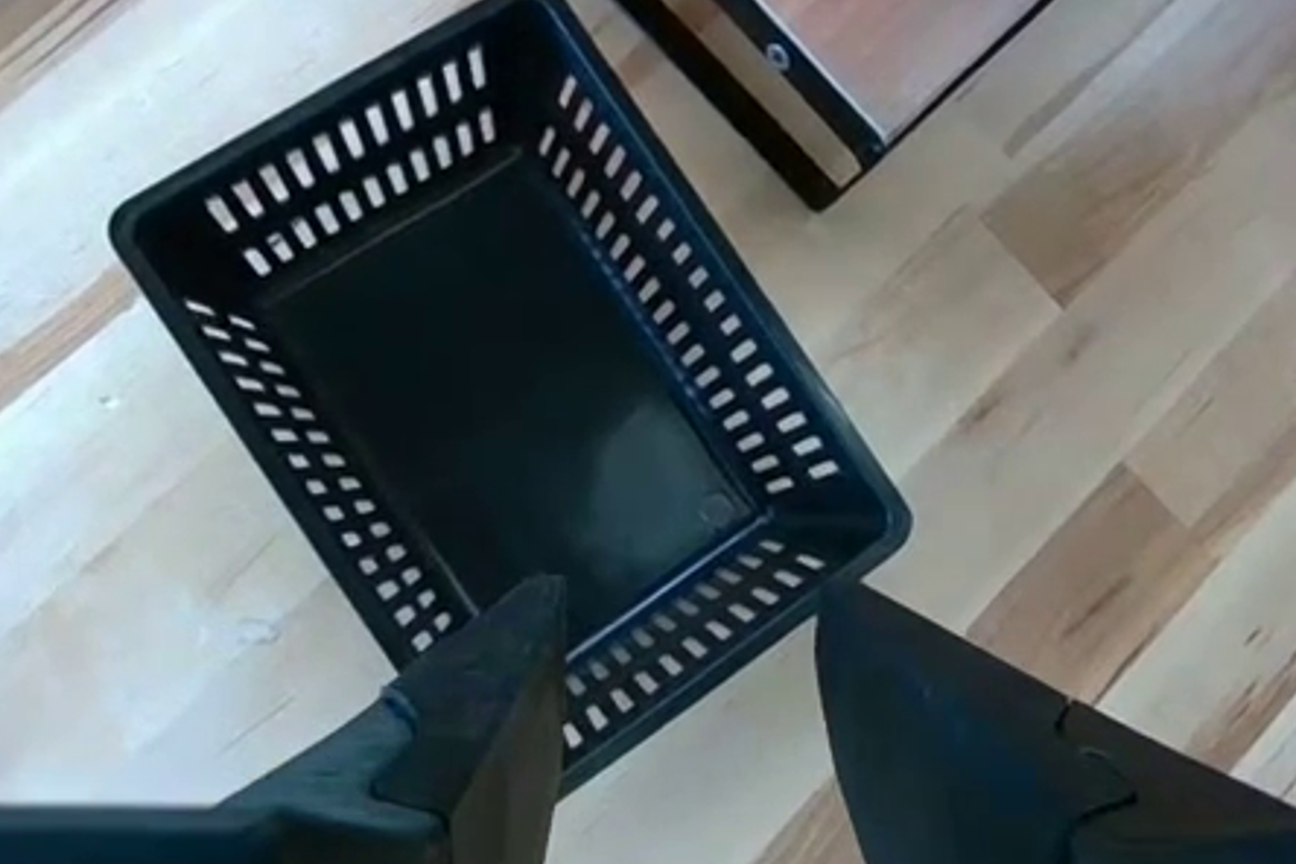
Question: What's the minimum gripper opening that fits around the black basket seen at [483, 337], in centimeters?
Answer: 11.1

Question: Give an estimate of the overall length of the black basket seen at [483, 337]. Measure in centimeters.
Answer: 15.5

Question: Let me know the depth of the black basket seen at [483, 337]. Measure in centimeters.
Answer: 25.7

